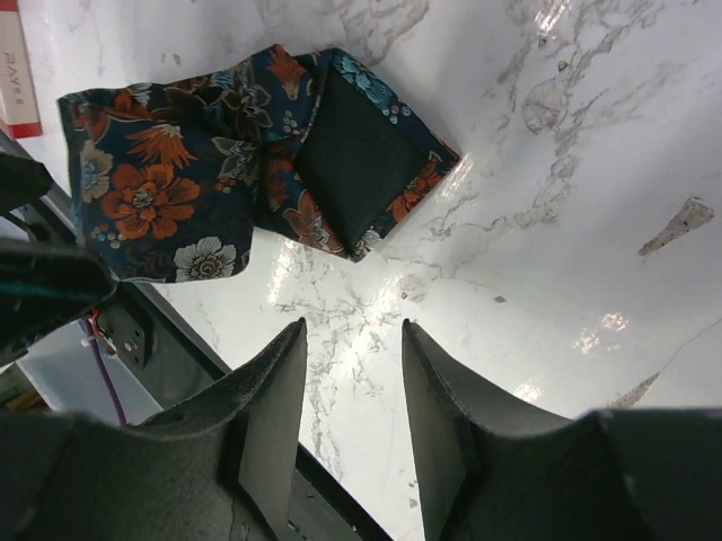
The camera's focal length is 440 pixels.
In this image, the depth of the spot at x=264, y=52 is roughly 0.165 meters.
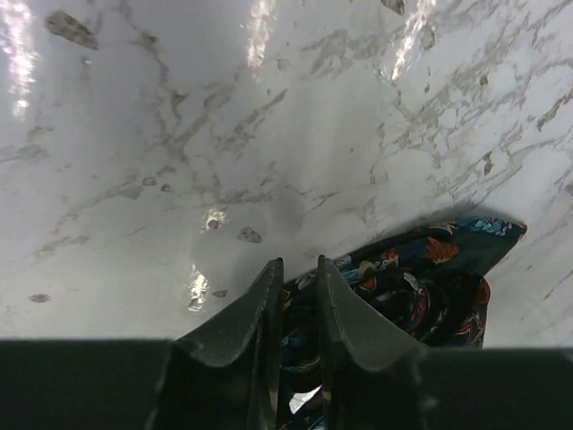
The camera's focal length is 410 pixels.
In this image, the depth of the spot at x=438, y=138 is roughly 0.148 meters.
